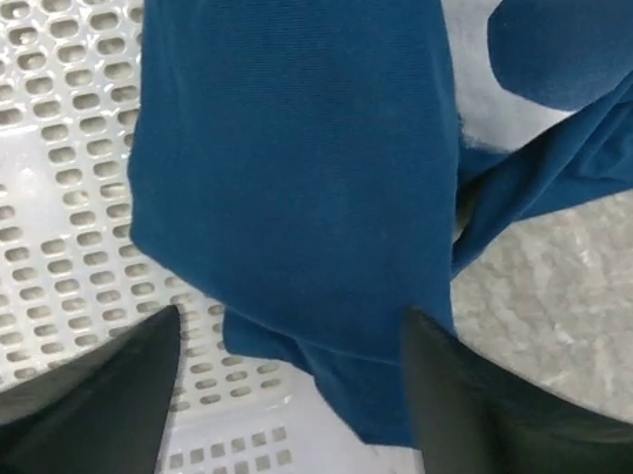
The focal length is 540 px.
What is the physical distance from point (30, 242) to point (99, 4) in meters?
0.107

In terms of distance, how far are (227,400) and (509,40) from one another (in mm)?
213

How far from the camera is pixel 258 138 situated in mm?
154

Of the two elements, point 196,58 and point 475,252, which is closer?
point 196,58

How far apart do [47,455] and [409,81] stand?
4.48 inches

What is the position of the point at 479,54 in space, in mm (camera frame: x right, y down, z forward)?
(54, -60, 180)

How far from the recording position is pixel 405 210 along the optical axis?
0.489 ft

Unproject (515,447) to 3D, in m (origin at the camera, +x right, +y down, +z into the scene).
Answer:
(0.025, 0.026, 0.067)

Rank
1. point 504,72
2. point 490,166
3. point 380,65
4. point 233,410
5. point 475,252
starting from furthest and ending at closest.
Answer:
1. point 233,410
2. point 475,252
3. point 490,166
4. point 504,72
5. point 380,65

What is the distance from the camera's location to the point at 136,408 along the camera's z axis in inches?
4.29

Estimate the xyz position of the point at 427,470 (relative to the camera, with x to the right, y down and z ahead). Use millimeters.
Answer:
(24, 51, 117)

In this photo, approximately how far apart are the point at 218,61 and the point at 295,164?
0.035m

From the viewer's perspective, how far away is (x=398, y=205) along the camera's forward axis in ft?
0.488

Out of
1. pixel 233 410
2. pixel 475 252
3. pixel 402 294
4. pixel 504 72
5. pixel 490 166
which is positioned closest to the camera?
pixel 402 294

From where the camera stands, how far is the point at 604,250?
0.972 ft

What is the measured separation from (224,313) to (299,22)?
145mm

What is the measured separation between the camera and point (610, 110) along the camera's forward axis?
0.195m

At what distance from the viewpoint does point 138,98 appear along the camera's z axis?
230 mm

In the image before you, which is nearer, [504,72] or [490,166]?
[504,72]

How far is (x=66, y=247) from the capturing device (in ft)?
0.799

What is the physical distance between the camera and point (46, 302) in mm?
249

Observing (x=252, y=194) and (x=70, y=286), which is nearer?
(x=252, y=194)

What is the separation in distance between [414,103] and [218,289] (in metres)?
0.089
